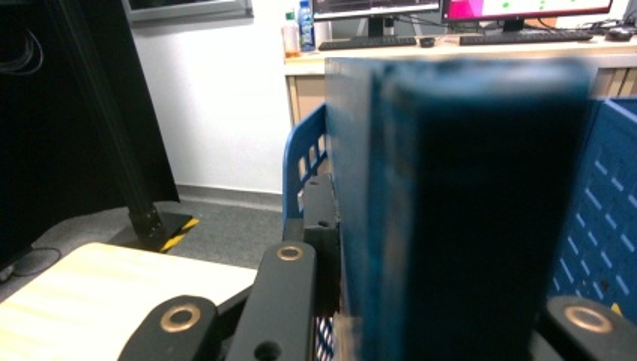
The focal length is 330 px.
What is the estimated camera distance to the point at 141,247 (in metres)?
1.51

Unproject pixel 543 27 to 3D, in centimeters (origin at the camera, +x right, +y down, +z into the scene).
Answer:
(94.5, -64.1, 134.8)

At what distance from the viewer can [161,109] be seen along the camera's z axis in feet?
5.42

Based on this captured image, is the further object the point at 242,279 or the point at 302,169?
the point at 242,279

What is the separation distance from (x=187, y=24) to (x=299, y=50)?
498 millimetres

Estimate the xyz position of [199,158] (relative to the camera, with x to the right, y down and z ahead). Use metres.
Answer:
(-0.631, -0.122, 1.744)

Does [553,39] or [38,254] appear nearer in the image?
[553,39]

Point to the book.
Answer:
(451, 218)

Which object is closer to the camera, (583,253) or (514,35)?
(583,253)

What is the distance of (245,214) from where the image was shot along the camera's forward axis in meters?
1.69

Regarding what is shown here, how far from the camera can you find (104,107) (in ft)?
4.19

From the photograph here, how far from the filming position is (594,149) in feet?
0.62

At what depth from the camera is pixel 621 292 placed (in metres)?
0.15

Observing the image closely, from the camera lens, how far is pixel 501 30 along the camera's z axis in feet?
4.61

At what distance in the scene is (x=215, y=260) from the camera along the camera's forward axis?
1.39 meters

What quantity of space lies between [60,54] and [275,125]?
2.817ft

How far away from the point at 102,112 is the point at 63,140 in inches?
9.80

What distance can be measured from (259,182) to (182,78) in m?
0.62
